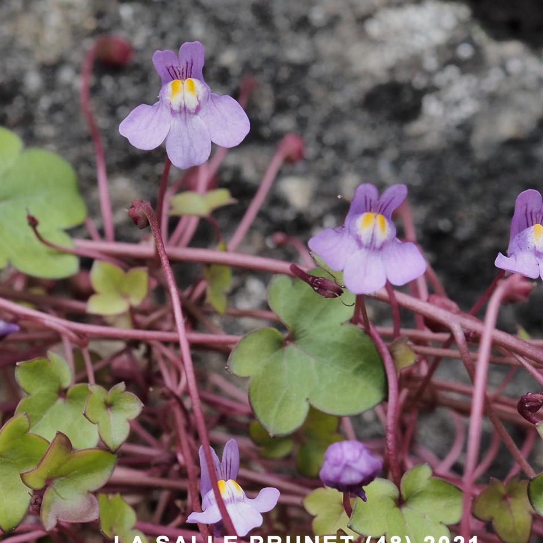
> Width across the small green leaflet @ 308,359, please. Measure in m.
I'd say 0.015 m.
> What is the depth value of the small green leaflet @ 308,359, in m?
0.108 m, roughly.
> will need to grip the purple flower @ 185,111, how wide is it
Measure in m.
Close to 0.012 m.
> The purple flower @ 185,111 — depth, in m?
Depth: 0.102 m.
